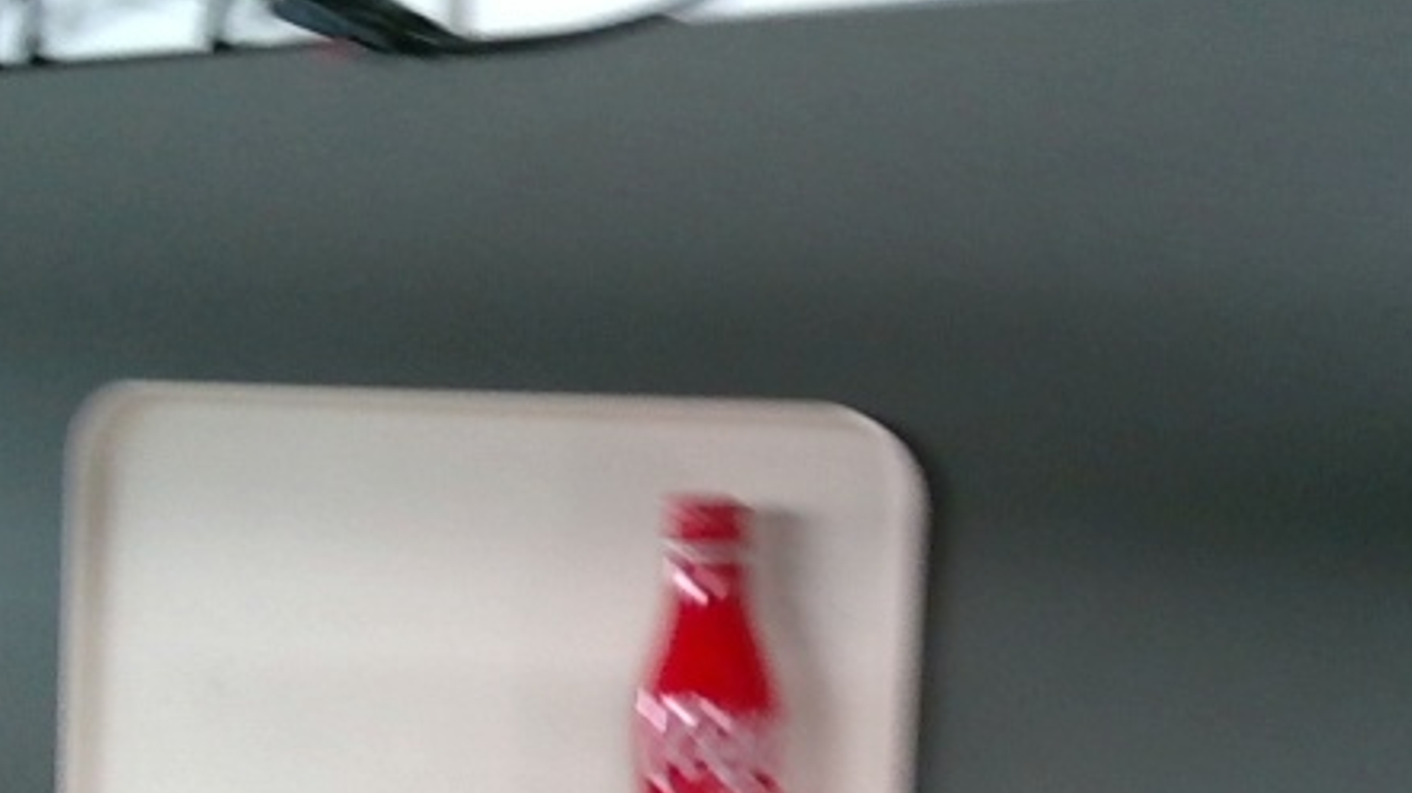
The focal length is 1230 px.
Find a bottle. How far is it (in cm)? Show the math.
Pixel: (706, 721)
Opposite edges: (639, 758), (772, 757)
Span in the image = sqrt((772 - 639)**2 + (758 - 757)**2) = 133 px
Physical span ~ 4.8 cm
Depth = focal length * physical span / span in the image = 1230 * 4.8 / 133 = 44.4 cm
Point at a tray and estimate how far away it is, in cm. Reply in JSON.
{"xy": [364, 609], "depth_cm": 51.1}
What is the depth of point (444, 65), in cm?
50.3
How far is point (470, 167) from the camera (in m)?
0.501
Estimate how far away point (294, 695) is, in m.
0.518
